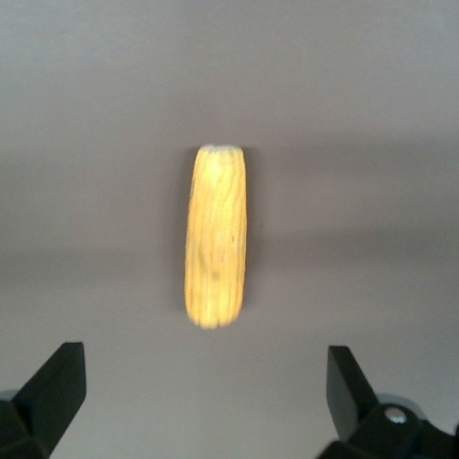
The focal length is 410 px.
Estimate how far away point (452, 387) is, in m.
0.425
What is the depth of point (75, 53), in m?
0.322
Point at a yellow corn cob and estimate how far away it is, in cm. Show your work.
Pixel: (216, 222)
Opposite edges: (212, 327), (220, 146)
Size in the image = √((220 − 212)² + (327 − 146)²) = 181 px
True size ≈ 15.2 cm
Distance from the camera = focal length × true size ÷ size in the image = 410 × 15.2 ÷ 181 = 34.4 cm
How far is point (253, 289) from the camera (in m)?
0.386
